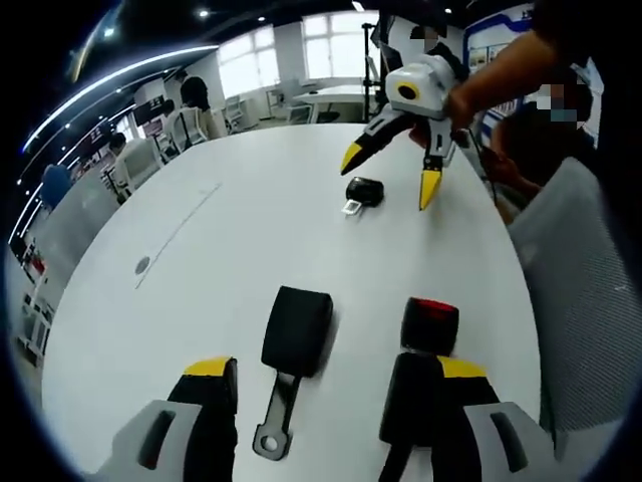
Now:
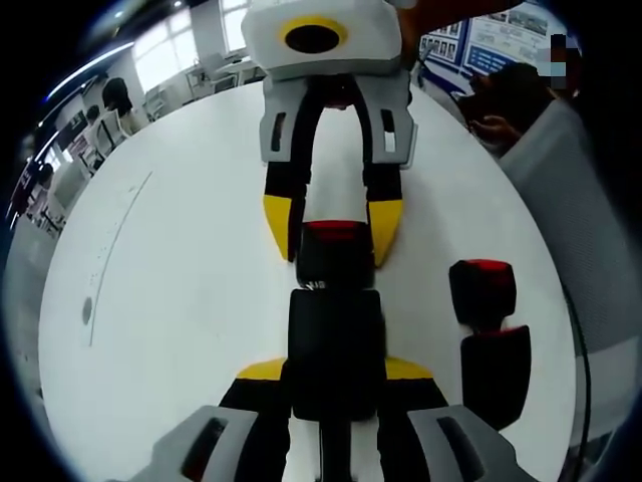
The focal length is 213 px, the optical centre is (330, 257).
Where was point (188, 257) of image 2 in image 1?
[235, 251]
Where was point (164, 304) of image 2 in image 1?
[208, 276]
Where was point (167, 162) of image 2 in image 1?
[236, 178]
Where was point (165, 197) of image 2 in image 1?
[229, 205]
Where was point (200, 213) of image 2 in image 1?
[251, 225]
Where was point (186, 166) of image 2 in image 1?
[250, 186]
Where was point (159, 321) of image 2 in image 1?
[201, 285]
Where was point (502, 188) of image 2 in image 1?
[500, 249]
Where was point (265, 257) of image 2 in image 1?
[284, 264]
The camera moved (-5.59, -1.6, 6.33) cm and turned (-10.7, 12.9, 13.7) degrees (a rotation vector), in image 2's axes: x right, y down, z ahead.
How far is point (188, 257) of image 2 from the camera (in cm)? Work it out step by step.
Match in image 1: (235, 251)
Lens distortion: too large to triangulate
Estimated depth ≈ 16.3 cm
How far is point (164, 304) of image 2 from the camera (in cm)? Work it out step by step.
Match in image 1: (208, 276)
Lens distortion: too large to triangulate
Estimated depth ≈ 14.1 cm
